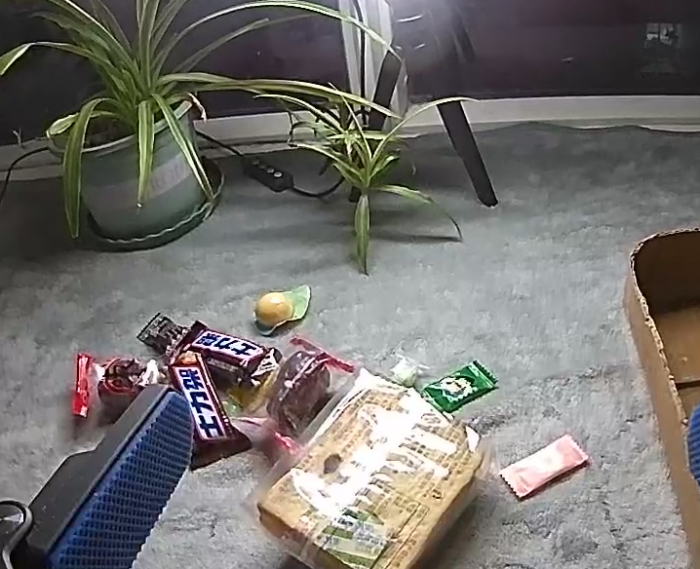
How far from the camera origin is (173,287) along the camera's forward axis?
0.508 m

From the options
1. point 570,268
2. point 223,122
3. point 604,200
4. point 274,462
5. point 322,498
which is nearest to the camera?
point 322,498

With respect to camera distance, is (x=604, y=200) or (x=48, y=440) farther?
(x=604, y=200)

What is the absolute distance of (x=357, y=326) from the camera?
443 millimetres

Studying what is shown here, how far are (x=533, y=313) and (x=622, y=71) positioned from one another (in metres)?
0.351

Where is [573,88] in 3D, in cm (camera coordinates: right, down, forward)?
(24.9, -21.9, 61.5)

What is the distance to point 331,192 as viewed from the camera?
0.576 m

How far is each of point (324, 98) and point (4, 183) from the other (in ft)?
1.686

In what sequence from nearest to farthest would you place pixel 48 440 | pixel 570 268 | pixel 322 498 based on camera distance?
1. pixel 322 498
2. pixel 48 440
3. pixel 570 268

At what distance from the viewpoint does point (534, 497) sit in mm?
317

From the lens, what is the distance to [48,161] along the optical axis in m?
0.736

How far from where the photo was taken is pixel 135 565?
0.320 meters

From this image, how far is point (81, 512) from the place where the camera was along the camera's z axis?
0.081 m

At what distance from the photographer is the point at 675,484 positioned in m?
0.295

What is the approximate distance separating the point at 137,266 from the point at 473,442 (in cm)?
36.1

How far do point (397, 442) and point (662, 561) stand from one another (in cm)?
16.1

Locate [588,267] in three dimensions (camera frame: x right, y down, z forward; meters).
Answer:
(0.187, -0.012, 0.448)

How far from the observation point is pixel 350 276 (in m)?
0.487

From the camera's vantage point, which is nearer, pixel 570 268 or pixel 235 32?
pixel 570 268

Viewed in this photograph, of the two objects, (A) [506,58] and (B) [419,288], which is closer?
(B) [419,288]

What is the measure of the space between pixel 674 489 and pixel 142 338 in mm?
397

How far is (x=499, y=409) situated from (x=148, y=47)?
1.356 feet

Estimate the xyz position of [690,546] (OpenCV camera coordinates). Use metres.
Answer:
(0.175, 0.147, 0.264)
